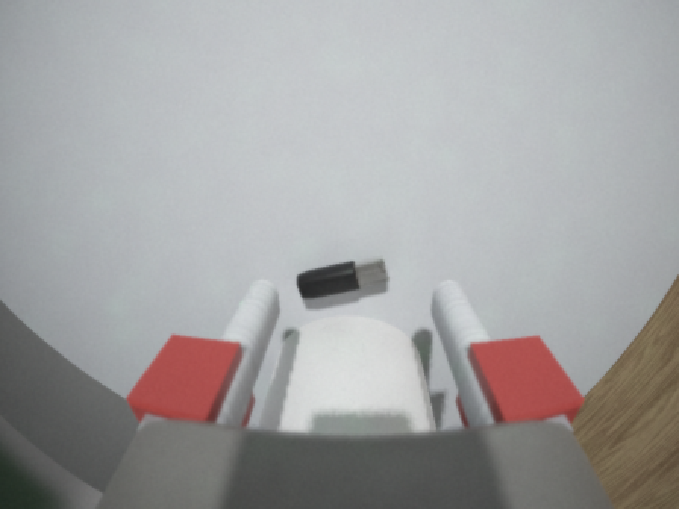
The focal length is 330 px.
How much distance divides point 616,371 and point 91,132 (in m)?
0.690

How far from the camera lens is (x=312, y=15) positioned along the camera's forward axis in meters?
0.117

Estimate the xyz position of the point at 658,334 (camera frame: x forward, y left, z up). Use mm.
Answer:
(327, -484, -141)

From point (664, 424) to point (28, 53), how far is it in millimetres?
770

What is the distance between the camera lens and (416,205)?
152mm

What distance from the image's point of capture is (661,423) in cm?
25.9

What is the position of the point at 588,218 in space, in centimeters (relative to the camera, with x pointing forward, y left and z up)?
(14.9, -14.1, 1.7)

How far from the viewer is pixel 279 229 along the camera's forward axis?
16.1cm

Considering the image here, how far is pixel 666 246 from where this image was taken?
15.2 cm

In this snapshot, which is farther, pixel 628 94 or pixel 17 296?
pixel 17 296

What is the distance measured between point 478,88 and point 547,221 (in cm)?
8.0

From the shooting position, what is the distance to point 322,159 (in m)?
0.145

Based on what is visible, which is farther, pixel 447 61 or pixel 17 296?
pixel 17 296

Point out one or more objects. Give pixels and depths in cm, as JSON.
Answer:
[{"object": "mug", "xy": [347, 380], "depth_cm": 13.5}, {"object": "plug", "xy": [341, 277], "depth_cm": 15.6}]

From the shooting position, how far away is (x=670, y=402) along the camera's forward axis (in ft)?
0.852

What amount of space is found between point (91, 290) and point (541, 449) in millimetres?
255

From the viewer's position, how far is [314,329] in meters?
0.174
